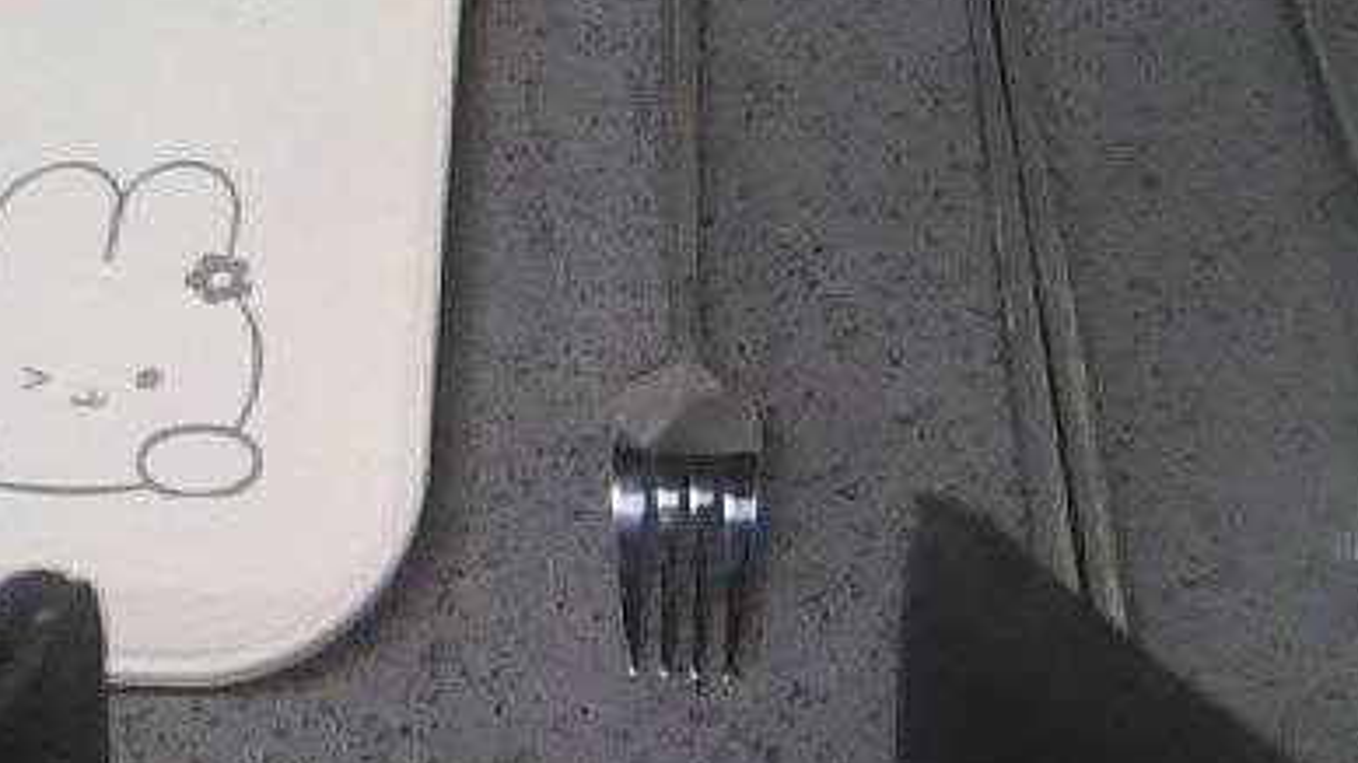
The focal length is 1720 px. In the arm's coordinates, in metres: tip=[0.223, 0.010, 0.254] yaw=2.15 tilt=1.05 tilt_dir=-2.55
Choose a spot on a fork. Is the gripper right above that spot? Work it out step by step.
Fork: pixel (691, 467)
Spot straight below the gripper: below the image
Offset right in the image ≈ 0.026 m
Offset up in the image ≈ 0.096 m
Image right, in the arm's axes = (cos(yaw), sin(yaw)) = (cos(2.15), sin(2.15)) = (-0.547, 0.837)
Image up, in the arm's axes = (-sin(yaw), cos(yaw)) = (-0.837, -0.547)
Move = offset right × image right + offset up × image up = 0.026 × (-0.547, 0.837) + 0.096 × (-0.837, -0.547) = (-0.095, -0.031) m
New position = tip + move = (0.223, 0.010) + (-0.095, -0.031) = (0.128, -0.021) m
Length of the move = √((-0.095)² + (-0.031)²) = 0.100 m
Lined up (within 0.02 m)? 0.100 ≥ 0.02, so no
